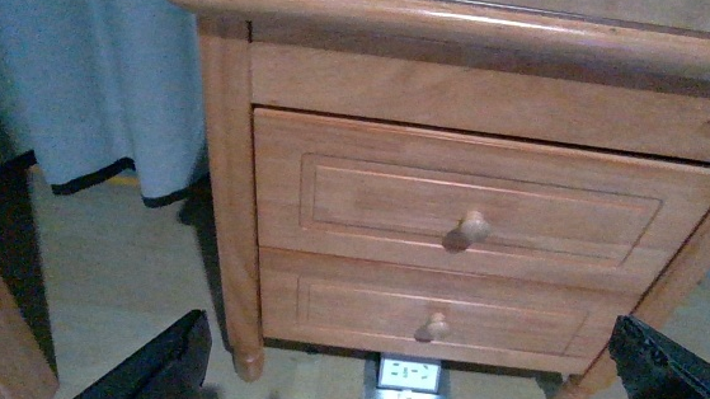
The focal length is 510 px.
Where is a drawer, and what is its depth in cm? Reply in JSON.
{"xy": [352, 188], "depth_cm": 40.9}
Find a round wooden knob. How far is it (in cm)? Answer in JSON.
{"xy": [436, 328], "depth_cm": 50.3}
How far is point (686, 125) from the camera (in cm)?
35.3
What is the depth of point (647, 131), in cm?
35.8
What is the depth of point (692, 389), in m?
0.079
